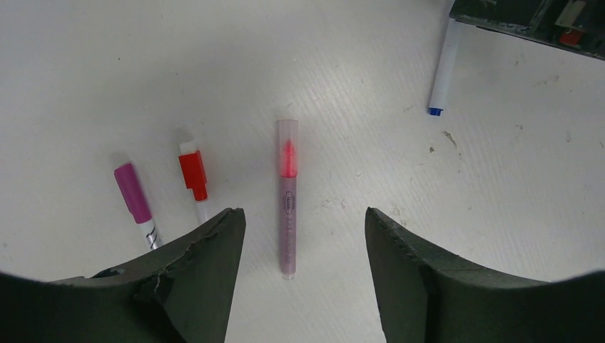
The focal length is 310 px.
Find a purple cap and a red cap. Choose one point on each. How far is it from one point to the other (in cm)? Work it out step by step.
Purple cap: at (127, 179), depth ≈ 20.6 cm
Red cap: at (192, 166), depth ≈ 20.6 cm
Gap in the image plane ≈ 4.5 cm
Depth gap = 20.6 − 20.6 = 0.0 cm
Distance = √(gap in the image plane² + depth gap²) = √(4.5² + 0.0²) = 4.5 cm
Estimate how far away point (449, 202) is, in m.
0.242
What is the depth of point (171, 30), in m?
0.195
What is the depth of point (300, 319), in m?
0.253
